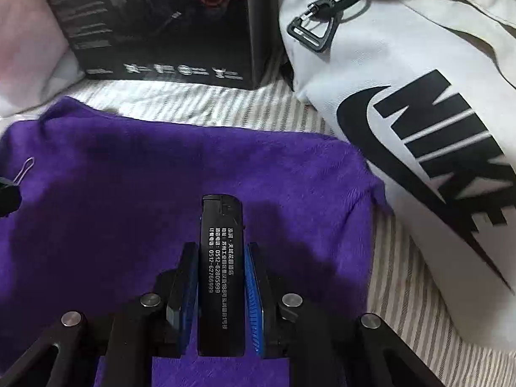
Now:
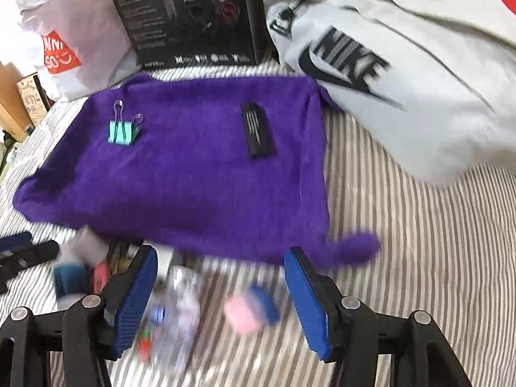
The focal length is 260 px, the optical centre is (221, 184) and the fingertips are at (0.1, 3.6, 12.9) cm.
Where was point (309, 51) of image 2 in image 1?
[367, 103]
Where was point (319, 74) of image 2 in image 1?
[377, 154]
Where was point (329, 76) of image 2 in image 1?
[398, 168]
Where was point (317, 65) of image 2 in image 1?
[381, 139]
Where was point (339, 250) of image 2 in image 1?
out of view
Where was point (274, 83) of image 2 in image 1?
[285, 150]
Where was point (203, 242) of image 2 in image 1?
out of view
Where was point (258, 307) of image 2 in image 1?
out of view
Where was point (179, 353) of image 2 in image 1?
out of view
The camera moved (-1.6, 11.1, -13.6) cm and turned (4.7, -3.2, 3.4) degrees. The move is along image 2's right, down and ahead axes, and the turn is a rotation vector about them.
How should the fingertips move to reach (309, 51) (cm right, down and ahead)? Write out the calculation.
In image 1: (367, 103)
Lens distortion: noticeable, but triangulation still works here
Without the rotation = (367, 103) rotated by (-4.7, 3.2, -3.4) degrees = (378, 115)
Shift in x = 378 − 309 = 69 px
Pixels from centre = 378 − 221 = 157 px
Depth = (focal length × move right − pixels from centre × move ahead) ÷ shift = (260 × (-1.6) − 157 × (-13.6)) ÷ 69 = (-416 − (-2135.2)) ÷ 69 = 1719.2 ÷ 69 = 24.9 cm
Right of the camera ≈ 9.7 cm
Down from the camera ≈ -14.7 cm
Offset = (right, down, depth) − fingertips = (9.7, -14.7, 24.9) − (0.1, 3.6, 12.9) = (9.6, -18.3, 12.0) cm
Between the fingers? no
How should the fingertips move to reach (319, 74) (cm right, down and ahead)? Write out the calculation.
In image 1: (377, 154)
Lens distortion: too large to triangulate
Depth by eye ≈ 25.8 cm
Right of the camera ≈ 11.0 cm
Down from the camera ≈ -12.3 cm
Offset = (right, down, depth) − fingertips = (11.0, -12.3, 25.8) − (0.1, 3.6, 12.9) = (10.9, -15.9, 12.9) cm
Between the fingers? no
